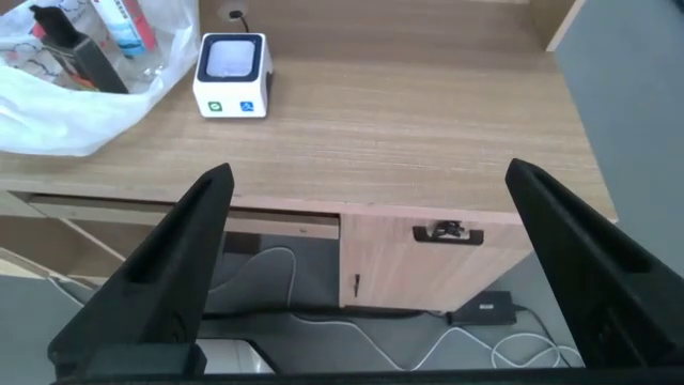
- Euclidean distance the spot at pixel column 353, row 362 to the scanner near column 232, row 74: 84.3 cm
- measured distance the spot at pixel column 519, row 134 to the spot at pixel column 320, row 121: 29.4 cm
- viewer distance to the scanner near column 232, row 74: 47.7 cm
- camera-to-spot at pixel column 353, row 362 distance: 99.1 cm
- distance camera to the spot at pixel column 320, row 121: 51.2 cm
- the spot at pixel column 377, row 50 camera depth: 59.8 cm
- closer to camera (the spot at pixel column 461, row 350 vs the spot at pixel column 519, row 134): the spot at pixel column 519, row 134
